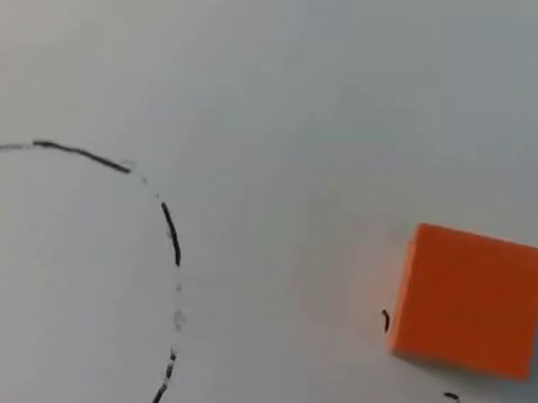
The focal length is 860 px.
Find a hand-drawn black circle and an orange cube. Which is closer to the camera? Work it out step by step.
Hand-drawn black circle: pixel (100, 159), depth ≈ 38.0 cm
Orange cube: pixel (471, 287), depth ≈ 30.8 cm
Compare the depths: 30.8 < 38.0
Closer: orange cube
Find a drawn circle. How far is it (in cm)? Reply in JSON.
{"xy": [27, 258], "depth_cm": 37.5}
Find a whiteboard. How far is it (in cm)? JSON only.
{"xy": [321, 77], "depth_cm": 38.1}
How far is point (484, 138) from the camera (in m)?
0.37
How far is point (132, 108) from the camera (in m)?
0.38
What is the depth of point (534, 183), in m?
0.37
